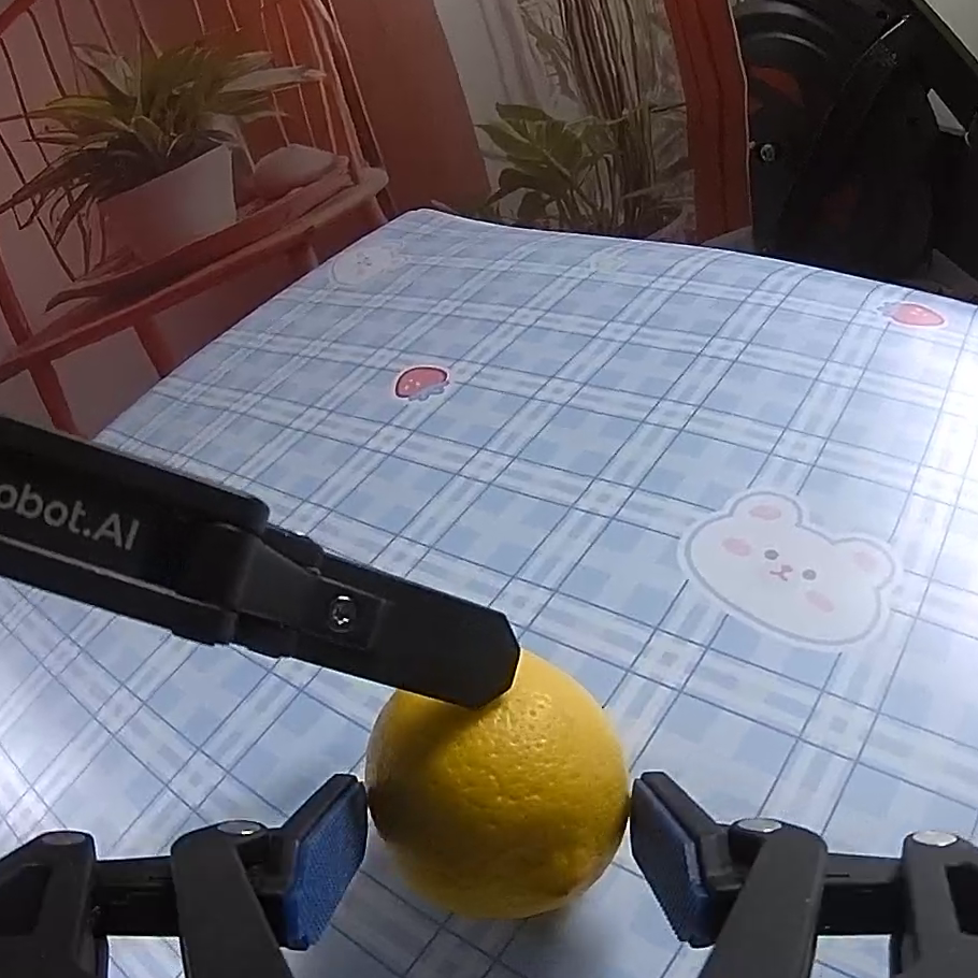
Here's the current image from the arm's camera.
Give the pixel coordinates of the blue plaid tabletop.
(715, 444)

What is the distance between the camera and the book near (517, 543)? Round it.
Not in frame.

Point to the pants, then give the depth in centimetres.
Not in frame.

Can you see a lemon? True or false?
True.

